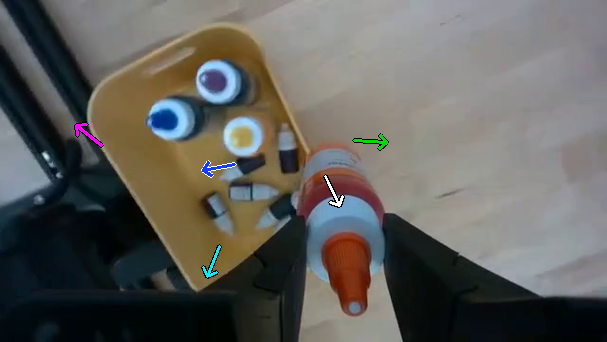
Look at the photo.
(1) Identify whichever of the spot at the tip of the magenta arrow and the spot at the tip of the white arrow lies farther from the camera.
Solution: The spot at the tip of the magenta arrow
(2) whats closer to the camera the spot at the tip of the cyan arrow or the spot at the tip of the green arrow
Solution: The spot at the tip of the cyan arrow
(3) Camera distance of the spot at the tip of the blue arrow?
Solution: 311 millimeters
